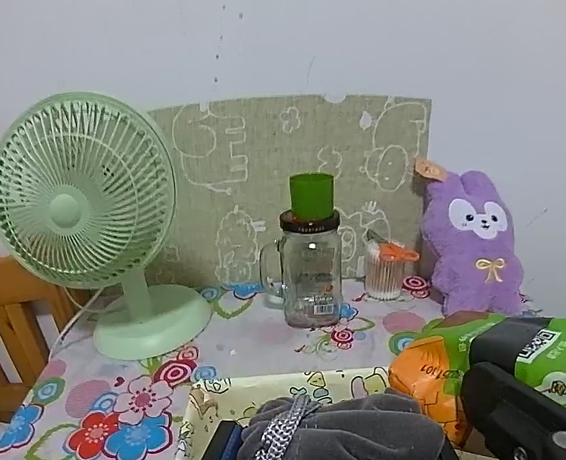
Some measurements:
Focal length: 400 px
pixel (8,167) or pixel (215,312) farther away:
Pixel (215,312).
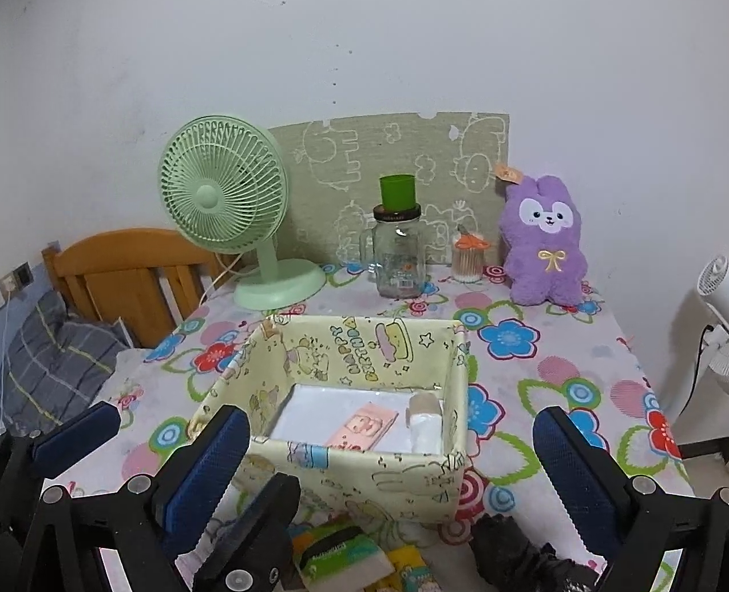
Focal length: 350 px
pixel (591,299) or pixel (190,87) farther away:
Pixel (190,87).
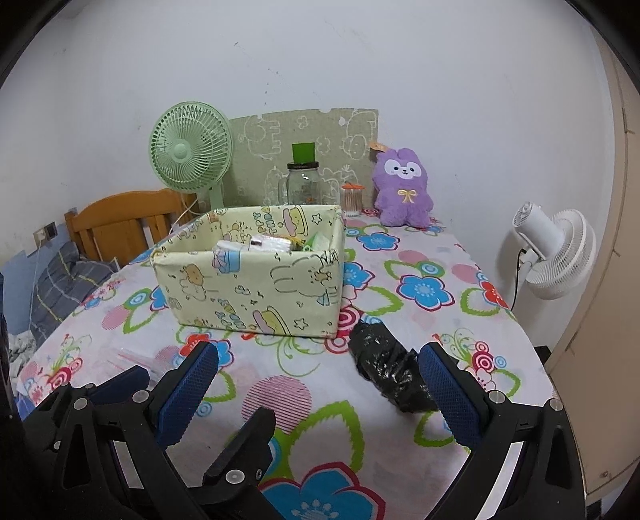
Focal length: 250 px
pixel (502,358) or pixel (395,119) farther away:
Pixel (395,119).
